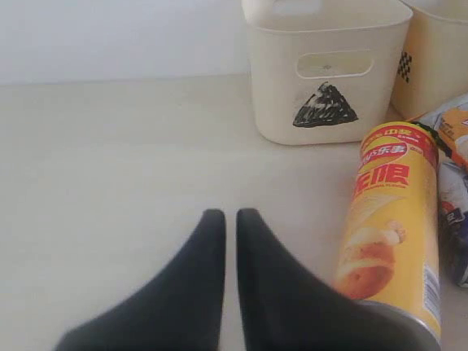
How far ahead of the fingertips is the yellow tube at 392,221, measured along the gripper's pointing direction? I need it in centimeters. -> 13.4 cm
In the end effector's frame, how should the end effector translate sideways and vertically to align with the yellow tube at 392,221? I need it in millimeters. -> Right by 106 mm, down by 71 mm
